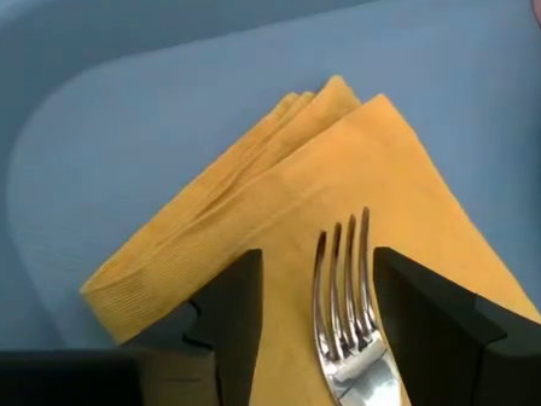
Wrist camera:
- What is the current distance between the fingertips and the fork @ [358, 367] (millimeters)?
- 36 mm.
